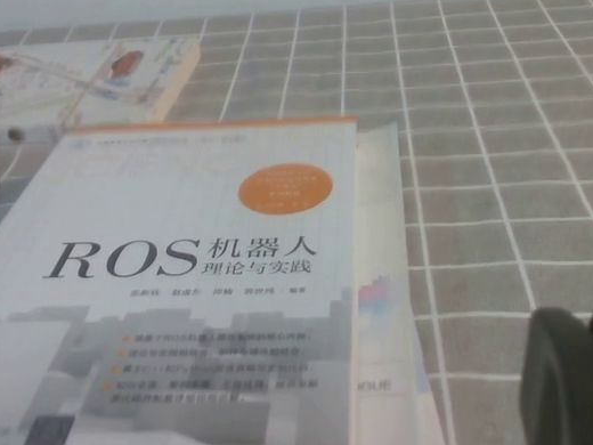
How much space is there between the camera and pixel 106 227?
36.2 centimetres

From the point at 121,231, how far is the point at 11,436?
0.127 m

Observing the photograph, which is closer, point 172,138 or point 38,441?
point 38,441

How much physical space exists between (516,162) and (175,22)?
447mm

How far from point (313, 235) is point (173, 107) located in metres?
0.280

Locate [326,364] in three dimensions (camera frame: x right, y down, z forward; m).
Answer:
(0.012, 0.056, 0.269)

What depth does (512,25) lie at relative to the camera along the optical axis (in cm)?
67.1

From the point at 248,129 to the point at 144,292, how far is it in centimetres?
15.6

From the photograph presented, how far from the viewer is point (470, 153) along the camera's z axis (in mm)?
477

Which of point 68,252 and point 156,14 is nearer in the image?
point 68,252

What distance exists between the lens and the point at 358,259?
35.4 centimetres

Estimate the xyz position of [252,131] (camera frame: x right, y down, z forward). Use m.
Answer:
(-0.028, -0.057, 0.435)

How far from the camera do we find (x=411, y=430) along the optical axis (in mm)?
263

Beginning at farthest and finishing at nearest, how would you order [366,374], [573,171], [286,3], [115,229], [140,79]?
1. [286,3]
2. [140,79]
3. [573,171]
4. [115,229]
5. [366,374]

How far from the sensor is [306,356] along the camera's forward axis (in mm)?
274

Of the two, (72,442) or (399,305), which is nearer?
(72,442)

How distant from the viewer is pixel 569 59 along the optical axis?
59.5 centimetres

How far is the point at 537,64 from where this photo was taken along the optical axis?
59.3cm

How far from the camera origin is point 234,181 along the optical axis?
1.277 feet

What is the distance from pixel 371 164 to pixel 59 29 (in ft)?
1.565

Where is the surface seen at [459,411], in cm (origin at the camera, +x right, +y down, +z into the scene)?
(7.0, 8.1, 29.4)

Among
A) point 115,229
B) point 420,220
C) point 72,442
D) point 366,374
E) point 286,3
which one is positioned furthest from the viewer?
point 286,3

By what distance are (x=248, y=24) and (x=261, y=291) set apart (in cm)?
49.6
